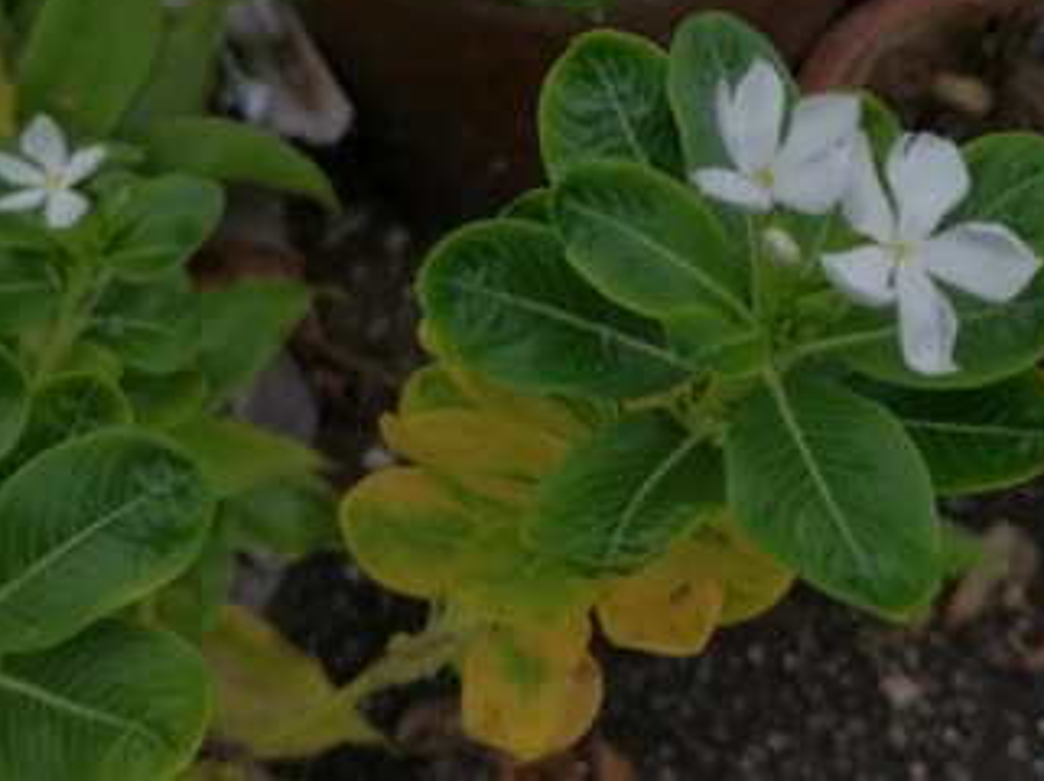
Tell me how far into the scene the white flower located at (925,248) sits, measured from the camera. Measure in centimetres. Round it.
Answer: Roughly 53 cm.
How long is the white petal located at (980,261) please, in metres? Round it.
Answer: 0.02 m.
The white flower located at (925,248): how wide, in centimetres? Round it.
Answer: Around 4 cm, I'd say.
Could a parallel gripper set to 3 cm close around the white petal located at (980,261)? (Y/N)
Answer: Y
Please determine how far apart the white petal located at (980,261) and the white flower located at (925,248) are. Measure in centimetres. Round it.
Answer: Best guess: 1 cm.
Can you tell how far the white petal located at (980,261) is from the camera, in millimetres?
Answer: It's about 528 mm away.
